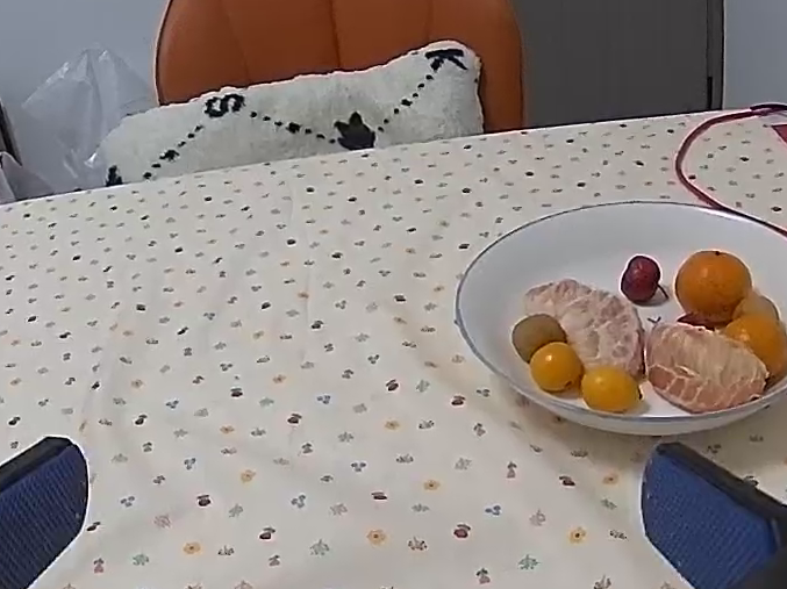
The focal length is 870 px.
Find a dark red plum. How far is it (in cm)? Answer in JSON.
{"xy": [642, 278], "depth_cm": 48.0}
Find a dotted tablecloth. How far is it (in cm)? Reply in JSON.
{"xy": [291, 357], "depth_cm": 50.3}
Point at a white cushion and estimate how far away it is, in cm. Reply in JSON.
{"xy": [302, 124], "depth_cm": 105.1}
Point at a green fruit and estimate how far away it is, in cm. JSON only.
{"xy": [537, 333], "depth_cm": 44.9}
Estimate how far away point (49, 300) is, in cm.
60.5
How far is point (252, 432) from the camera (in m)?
0.449
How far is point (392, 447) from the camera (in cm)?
42.3
